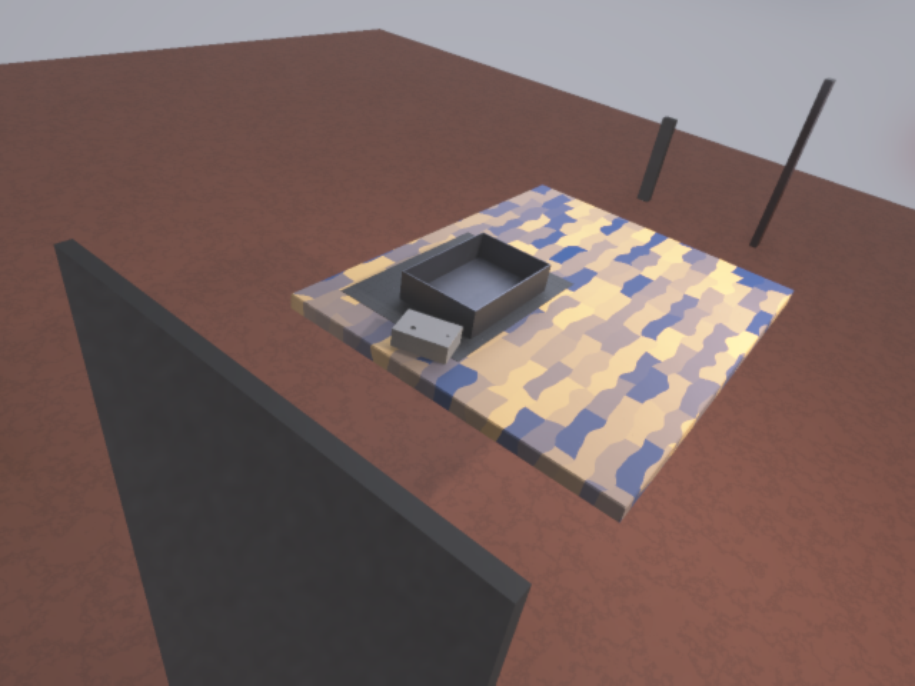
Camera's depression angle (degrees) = 36
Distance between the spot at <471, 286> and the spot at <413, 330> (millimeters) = 205
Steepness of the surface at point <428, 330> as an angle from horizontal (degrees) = 0
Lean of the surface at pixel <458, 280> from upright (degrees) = 90
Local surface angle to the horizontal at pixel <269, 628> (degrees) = 90
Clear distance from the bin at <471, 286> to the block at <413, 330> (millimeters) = 20
